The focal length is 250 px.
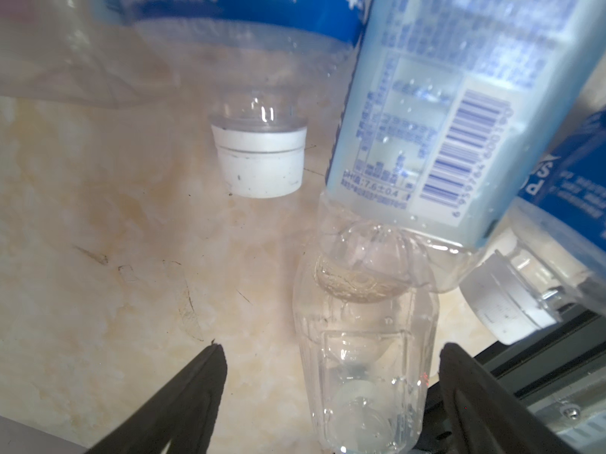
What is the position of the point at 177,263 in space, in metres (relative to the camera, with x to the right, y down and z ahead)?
(-0.078, 0.021, 0.171)

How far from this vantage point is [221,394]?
4.03 inches

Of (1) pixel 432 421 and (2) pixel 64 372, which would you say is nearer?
(1) pixel 432 421

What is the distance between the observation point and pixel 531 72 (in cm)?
4.8

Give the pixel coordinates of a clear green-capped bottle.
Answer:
[367,373]

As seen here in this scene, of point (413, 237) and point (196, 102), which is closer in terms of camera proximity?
point (413, 237)

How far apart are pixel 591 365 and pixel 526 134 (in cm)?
19.7

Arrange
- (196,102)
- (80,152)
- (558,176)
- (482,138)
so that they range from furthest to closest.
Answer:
(80,152) > (196,102) > (558,176) > (482,138)

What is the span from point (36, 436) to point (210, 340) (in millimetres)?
348

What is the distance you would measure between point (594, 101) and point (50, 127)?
25.1 cm

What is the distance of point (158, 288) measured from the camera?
0.605 feet

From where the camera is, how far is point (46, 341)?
0.23 metres

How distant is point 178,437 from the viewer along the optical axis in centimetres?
8.3

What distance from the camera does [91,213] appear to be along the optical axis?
6.44 inches

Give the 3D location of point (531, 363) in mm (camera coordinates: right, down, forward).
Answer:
(155, 86, 159)

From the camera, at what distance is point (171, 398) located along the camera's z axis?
0.244 feet

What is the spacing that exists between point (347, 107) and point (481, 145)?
0.04m

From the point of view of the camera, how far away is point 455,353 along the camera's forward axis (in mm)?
87
